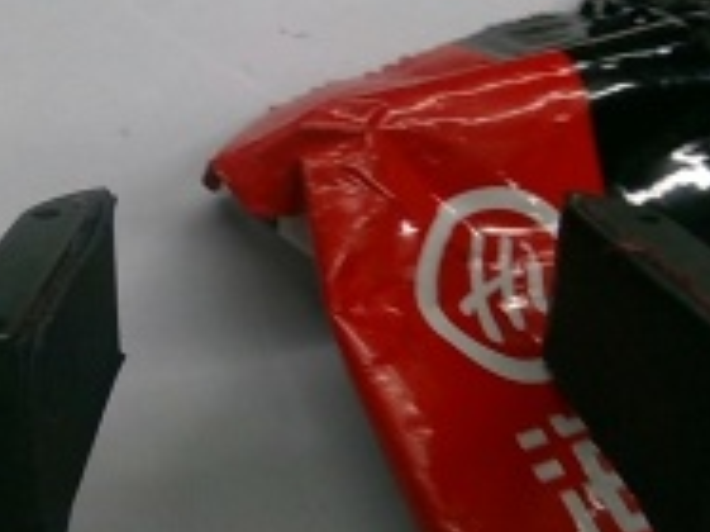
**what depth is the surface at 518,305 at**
10.8 centimetres

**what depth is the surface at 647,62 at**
12.1 centimetres

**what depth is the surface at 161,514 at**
12.0 centimetres

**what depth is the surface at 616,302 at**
8.1 centimetres

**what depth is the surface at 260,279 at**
13.6 centimetres

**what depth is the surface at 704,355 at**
7.1 centimetres

